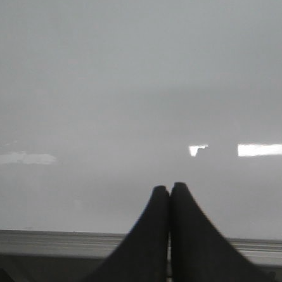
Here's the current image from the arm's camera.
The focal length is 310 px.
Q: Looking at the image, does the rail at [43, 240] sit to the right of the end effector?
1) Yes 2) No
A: 2
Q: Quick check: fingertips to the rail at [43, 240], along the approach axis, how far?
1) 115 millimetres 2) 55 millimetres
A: 1
